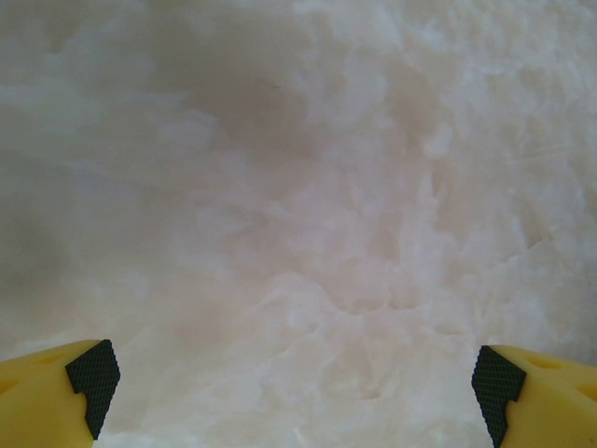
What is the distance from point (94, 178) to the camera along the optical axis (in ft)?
0.40

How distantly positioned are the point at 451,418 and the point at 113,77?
23.2 centimetres

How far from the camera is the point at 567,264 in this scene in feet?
0.87

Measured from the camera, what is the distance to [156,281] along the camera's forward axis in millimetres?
130

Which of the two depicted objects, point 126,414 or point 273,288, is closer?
point 126,414

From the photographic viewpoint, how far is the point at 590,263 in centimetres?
28.2

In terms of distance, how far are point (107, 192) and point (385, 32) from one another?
15.0cm

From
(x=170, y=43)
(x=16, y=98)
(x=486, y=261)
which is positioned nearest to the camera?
(x=16, y=98)

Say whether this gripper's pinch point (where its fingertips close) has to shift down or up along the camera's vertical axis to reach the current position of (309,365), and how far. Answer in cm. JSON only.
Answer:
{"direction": "down", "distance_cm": 2.6}

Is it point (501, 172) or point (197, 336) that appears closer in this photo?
point (197, 336)

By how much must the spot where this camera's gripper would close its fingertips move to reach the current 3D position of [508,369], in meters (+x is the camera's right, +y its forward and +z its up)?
(0.047, -0.014, 0.003)

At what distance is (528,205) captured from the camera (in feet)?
0.79

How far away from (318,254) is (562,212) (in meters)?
0.21

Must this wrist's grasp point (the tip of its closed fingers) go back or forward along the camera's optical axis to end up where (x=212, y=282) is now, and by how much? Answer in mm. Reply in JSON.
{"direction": "forward", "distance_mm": 46}

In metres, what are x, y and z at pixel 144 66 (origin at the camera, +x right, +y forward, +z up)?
(-0.052, 0.128, 0.056)

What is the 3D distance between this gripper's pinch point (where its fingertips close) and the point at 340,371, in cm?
8.4

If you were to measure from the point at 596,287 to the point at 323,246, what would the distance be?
26.1 centimetres

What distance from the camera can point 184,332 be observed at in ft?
0.44

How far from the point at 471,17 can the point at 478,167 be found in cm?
8.8

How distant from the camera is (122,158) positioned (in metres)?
0.12

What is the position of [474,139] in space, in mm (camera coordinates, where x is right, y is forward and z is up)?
(107, 214, 51)

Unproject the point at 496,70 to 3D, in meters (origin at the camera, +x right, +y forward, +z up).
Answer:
(0.127, 0.225, 0.097)

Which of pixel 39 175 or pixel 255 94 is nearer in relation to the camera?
pixel 39 175

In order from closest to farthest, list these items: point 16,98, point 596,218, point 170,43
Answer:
1. point 16,98
2. point 170,43
3. point 596,218

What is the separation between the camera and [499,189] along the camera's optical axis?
0.23 meters

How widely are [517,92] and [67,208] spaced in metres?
0.26

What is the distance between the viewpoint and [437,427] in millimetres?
199
